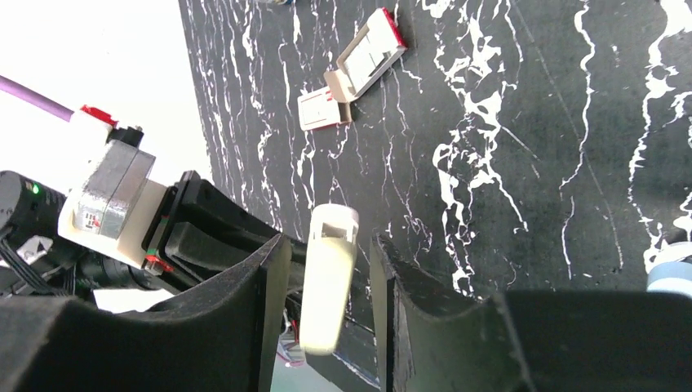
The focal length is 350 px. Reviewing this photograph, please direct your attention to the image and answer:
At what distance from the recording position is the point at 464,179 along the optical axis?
270mm

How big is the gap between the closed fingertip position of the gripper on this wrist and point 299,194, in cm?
32.3

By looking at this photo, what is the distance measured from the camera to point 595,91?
193 mm

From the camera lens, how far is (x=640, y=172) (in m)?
0.186

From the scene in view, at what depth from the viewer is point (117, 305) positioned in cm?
68.8

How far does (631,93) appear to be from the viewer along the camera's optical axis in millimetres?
182

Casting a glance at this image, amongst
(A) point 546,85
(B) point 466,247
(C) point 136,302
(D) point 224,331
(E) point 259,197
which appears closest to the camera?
(D) point 224,331

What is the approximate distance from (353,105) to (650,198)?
0.242m

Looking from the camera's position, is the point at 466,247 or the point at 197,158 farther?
the point at 197,158

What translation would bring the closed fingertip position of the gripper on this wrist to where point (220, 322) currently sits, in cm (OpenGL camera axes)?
(-1.7, -0.7, 7.9)

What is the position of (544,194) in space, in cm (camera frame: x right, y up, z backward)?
(12.8, 0.3, -22.7)

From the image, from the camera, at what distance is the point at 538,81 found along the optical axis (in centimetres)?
21.5

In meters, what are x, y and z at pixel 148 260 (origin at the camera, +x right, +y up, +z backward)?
(-0.122, -0.037, -0.216)

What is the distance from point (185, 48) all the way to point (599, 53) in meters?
0.694

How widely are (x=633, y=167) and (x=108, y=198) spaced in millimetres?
273

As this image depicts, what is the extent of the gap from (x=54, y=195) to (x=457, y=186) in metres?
0.282

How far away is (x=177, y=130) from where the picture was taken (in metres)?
0.720

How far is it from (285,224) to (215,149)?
0.255m

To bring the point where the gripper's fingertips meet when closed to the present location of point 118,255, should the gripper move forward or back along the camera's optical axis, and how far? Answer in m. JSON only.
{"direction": "forward", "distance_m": 0.056}

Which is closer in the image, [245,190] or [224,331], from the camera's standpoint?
[224,331]

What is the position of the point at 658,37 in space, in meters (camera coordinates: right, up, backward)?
(0.151, 0.078, -0.169)

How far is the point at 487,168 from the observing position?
9.97 inches

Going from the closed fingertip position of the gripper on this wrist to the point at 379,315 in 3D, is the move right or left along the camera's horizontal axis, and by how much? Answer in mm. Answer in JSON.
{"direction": "right", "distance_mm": 19}

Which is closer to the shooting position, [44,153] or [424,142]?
[424,142]

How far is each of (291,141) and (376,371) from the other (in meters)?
0.301

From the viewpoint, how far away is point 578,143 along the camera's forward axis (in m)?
0.206

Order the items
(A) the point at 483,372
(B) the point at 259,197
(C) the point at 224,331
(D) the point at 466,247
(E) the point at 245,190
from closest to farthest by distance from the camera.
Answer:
(A) the point at 483,372, (C) the point at 224,331, (D) the point at 466,247, (B) the point at 259,197, (E) the point at 245,190
